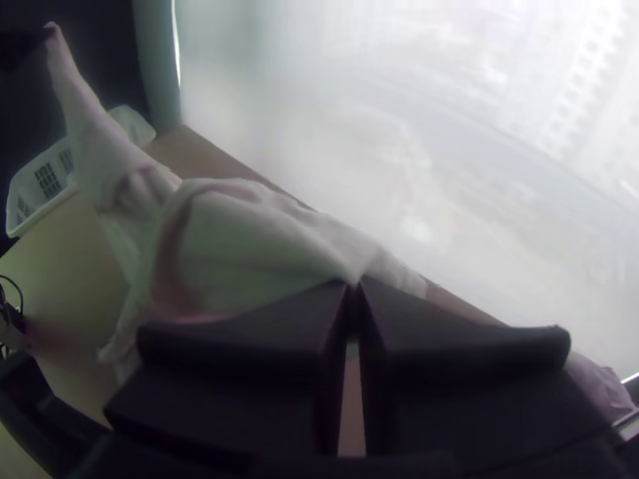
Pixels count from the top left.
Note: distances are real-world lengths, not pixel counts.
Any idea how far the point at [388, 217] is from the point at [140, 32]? 1520 millimetres
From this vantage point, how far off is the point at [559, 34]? 290 millimetres
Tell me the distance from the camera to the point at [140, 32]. 1091 millimetres
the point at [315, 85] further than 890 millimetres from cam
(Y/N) N
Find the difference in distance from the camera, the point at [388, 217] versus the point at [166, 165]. 109 millimetres
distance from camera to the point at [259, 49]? 690 millimetres
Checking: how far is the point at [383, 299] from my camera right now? 73 millimetres
